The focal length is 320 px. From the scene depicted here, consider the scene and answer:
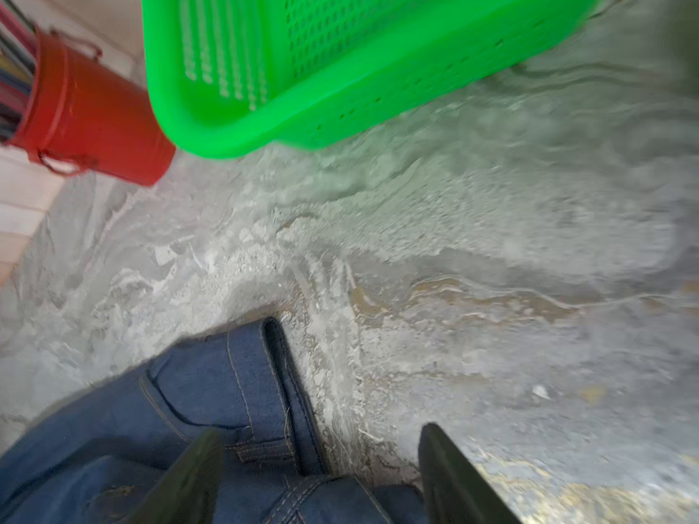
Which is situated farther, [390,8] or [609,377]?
[390,8]

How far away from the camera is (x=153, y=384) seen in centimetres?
29.5

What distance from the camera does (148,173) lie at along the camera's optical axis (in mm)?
308

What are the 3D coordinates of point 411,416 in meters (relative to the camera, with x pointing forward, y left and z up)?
(0.199, -0.037, -0.090)

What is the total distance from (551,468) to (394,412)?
83 millimetres

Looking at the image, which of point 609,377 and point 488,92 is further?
point 488,92

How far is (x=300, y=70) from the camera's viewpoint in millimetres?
246

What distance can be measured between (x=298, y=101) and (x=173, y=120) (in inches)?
3.43

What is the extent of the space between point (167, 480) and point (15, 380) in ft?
2.098

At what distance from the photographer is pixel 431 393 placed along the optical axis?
0.195 meters

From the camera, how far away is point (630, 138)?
0.545ft

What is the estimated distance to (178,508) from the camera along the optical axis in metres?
0.064

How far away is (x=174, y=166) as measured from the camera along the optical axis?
1.030 ft

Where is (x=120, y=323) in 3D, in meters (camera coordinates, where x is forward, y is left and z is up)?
(0.338, 0.265, -0.066)

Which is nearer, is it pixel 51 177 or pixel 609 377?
pixel 609 377

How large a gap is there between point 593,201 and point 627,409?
3.71 inches

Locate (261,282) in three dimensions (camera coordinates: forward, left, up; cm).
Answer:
(25.6, 7.5, -1.6)

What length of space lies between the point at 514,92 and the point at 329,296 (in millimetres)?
162

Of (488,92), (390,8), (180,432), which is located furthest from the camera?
(180,432)

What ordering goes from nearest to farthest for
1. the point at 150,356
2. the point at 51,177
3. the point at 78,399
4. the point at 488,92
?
the point at 488,92 → the point at 150,356 → the point at 78,399 → the point at 51,177

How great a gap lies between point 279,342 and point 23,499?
0.389 meters

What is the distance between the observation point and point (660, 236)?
159 millimetres

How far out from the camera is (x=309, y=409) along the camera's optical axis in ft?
0.750
